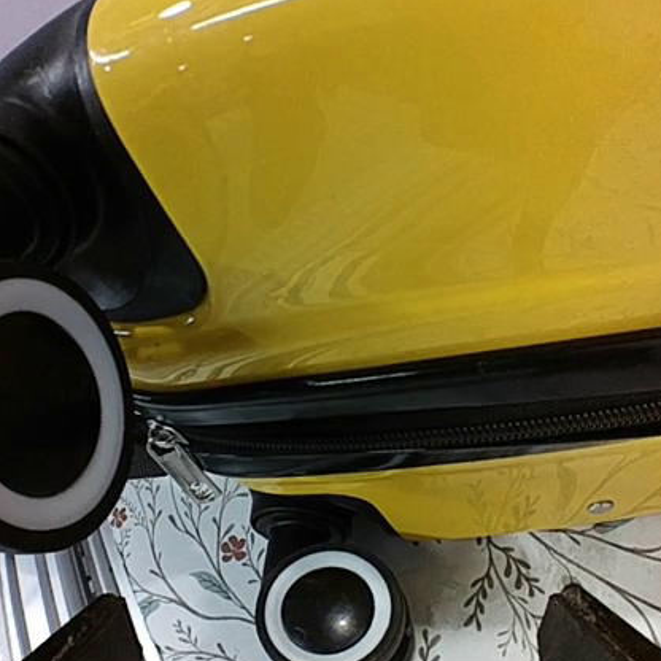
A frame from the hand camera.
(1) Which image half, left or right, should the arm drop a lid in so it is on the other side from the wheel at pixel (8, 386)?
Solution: right
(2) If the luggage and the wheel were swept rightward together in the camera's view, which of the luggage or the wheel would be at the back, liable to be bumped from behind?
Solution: the wheel
